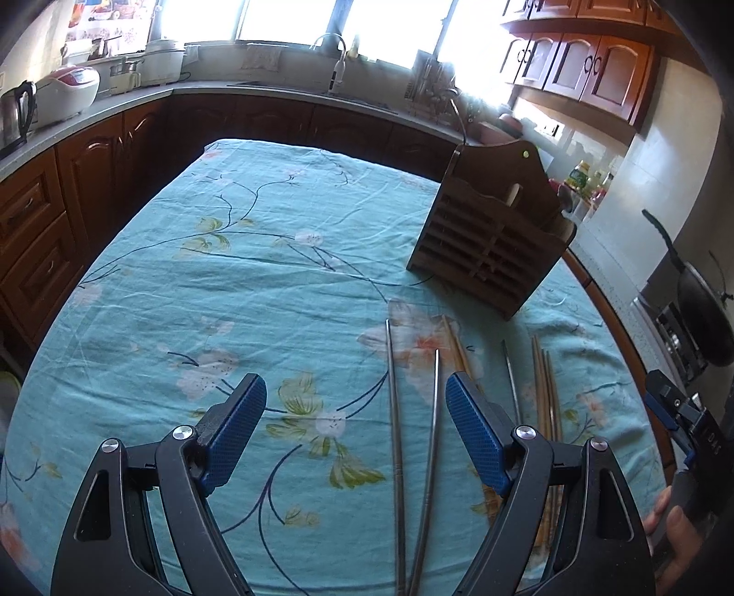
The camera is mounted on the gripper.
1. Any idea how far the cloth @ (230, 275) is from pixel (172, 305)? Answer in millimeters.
58 millimeters
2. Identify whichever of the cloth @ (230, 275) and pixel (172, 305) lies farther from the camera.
The cloth @ (230, 275)
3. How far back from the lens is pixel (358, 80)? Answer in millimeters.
1269 millimeters
